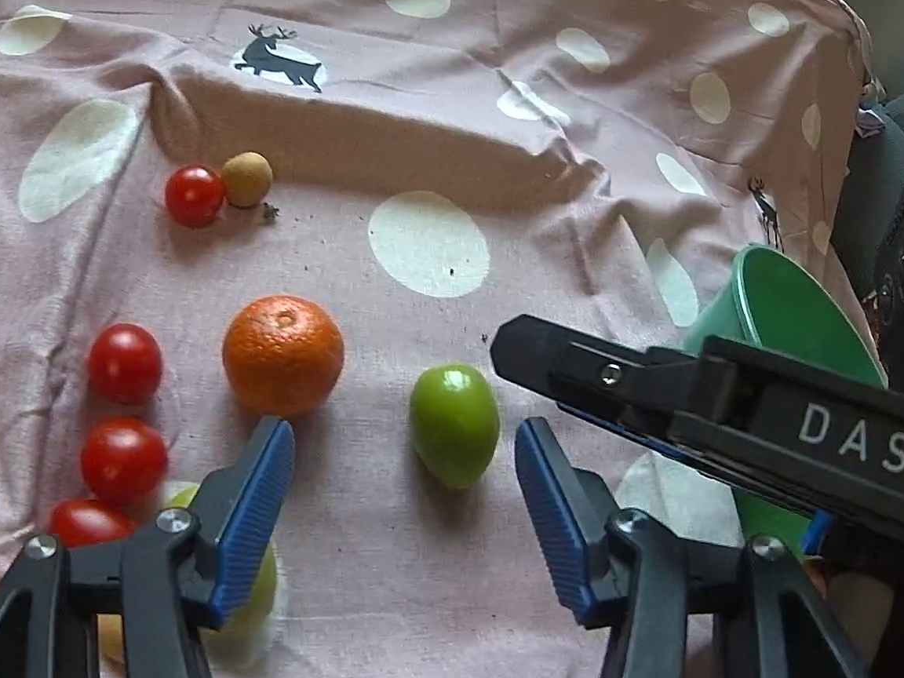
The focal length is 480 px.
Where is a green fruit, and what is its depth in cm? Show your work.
Location: (454, 425)
Opposite edges: (454, 362), (454, 490)
Size in pixels = 490 - 362 = 128 px
True size ≈ 4.6 cm
Distance from the camera = focal length · true size / size in pixels = 480 · 4.6 / 128 = 17.2 cm
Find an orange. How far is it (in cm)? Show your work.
Location: (283, 355)
Opposite edges: (221, 351), (344, 362)
Size in pixels = √((344 - 221)² + (362 - 351)²) = 123 px
True size ≈ 4.1 cm
Distance from the camera = focal length · true size / size in pixels = 480 · 4.1 / 123 = 16.0 cm
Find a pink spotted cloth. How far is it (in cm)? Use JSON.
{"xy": [333, 52], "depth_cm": 31.9}
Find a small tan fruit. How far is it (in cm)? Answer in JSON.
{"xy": [248, 178], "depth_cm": 20.5}
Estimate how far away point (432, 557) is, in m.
0.157
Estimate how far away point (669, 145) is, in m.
0.462
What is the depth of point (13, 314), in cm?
12.5
